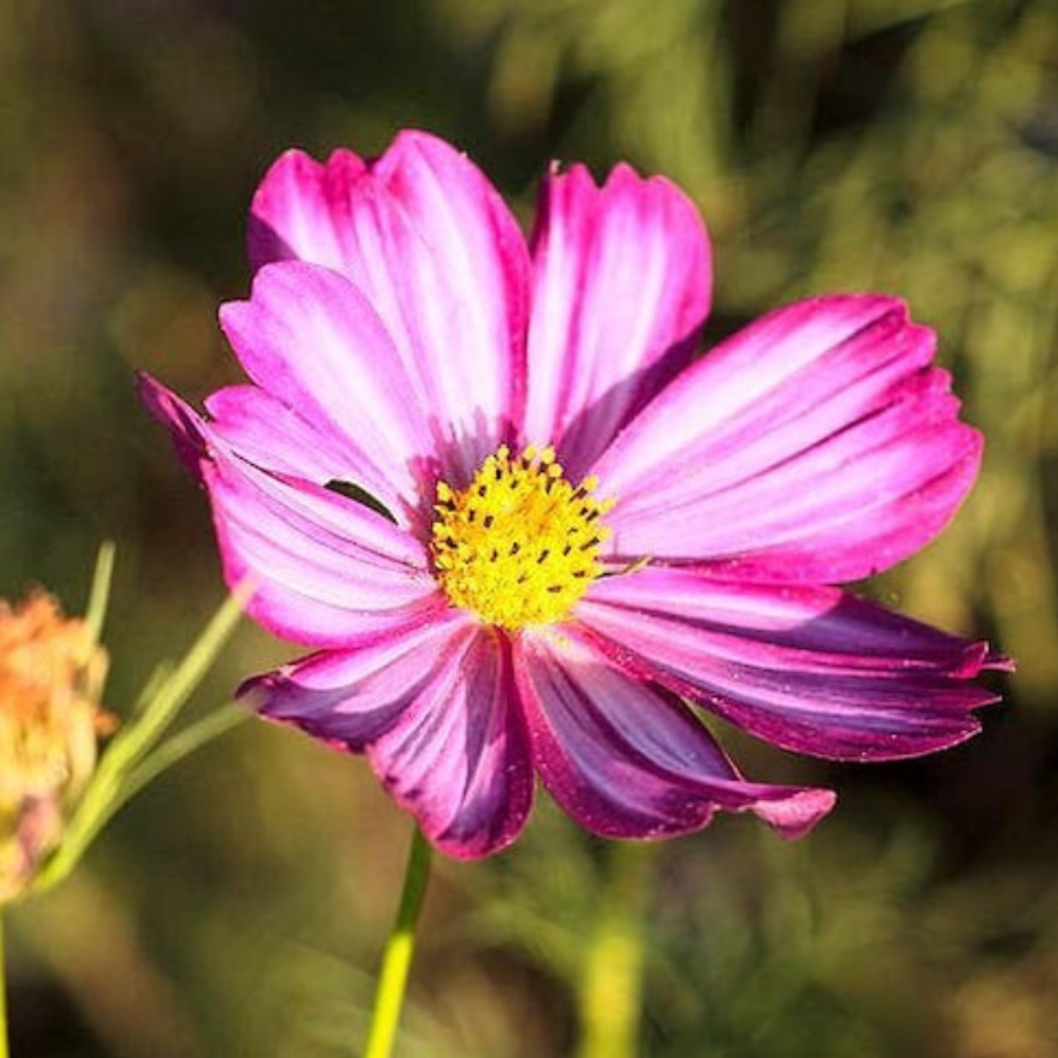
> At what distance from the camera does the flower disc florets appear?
11.1 inches.
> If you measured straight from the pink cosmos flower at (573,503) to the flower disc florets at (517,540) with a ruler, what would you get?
0.4 inches.
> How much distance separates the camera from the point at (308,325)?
10.3 inches.
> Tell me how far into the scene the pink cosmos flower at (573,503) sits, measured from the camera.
11.4 inches.
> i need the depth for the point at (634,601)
11.3 inches.
